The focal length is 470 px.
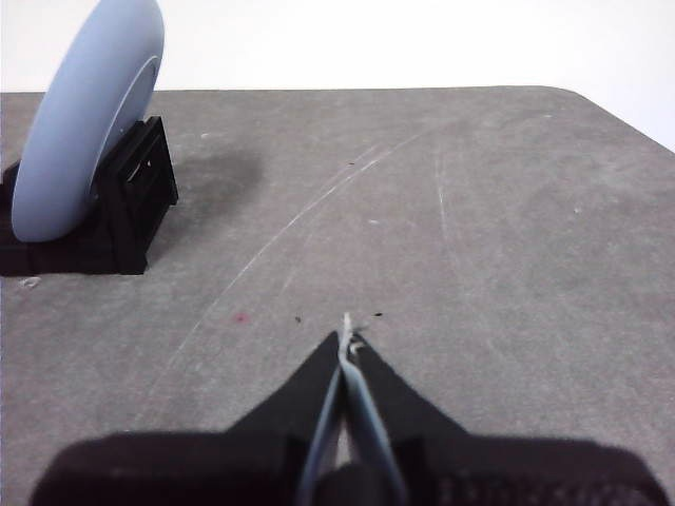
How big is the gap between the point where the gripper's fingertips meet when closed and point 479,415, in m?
0.149

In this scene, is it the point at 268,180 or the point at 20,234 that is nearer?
the point at 20,234

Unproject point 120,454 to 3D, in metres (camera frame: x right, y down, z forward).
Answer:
(-0.025, 0.023, 0.053)

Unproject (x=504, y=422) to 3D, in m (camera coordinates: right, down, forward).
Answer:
(0.082, 0.089, 0.248)

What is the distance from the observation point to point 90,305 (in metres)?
0.317

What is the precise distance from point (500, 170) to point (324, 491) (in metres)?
0.472

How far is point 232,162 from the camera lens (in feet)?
1.673

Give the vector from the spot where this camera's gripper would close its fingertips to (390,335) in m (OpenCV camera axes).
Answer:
(0.028, 0.027, 0.165)

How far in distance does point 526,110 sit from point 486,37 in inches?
5.09

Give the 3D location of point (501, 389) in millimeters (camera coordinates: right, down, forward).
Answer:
(87, 77, 266)

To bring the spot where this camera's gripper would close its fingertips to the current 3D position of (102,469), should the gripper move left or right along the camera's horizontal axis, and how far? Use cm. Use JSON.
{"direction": "left", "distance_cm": 2.6}

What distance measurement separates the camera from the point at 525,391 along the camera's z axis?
0.265 meters

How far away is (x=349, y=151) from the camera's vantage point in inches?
21.29

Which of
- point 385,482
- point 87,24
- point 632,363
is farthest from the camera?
point 632,363

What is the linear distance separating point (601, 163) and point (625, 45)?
12.58 inches

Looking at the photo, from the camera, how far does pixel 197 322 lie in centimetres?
30.5

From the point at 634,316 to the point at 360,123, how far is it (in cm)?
40.5

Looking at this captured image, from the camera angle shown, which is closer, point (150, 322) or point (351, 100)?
point (150, 322)

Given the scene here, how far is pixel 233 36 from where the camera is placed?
2.230 ft

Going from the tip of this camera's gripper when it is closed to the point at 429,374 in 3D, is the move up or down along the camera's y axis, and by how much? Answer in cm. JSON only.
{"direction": "down", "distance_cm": 4.5}

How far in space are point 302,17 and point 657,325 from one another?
58.7 cm

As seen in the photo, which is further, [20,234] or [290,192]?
[290,192]

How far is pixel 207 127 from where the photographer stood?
23.42 inches

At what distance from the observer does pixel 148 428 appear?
24.1 centimetres

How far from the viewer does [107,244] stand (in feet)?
1.097

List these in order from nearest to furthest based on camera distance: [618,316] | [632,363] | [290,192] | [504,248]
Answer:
[632,363]
[618,316]
[504,248]
[290,192]

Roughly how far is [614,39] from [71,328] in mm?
793
